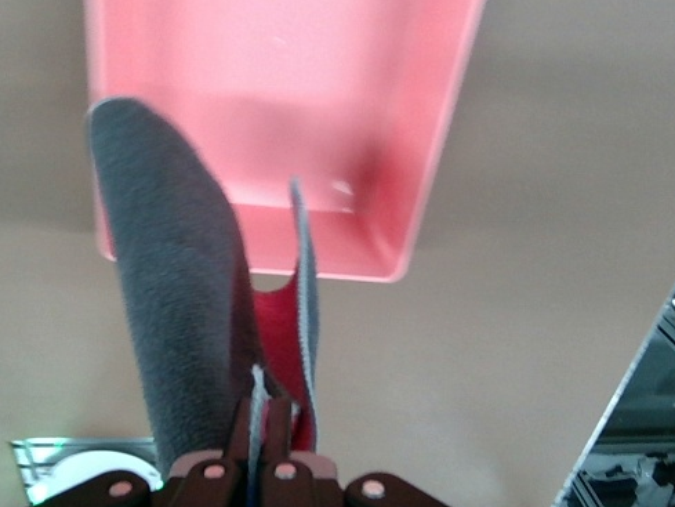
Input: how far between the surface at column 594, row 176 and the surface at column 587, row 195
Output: ~2.1cm.
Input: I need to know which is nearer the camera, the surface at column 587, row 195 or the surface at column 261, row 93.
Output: The surface at column 261, row 93.
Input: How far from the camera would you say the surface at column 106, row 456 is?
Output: ~65.4cm.
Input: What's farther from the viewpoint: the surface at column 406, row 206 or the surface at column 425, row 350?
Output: The surface at column 425, row 350.
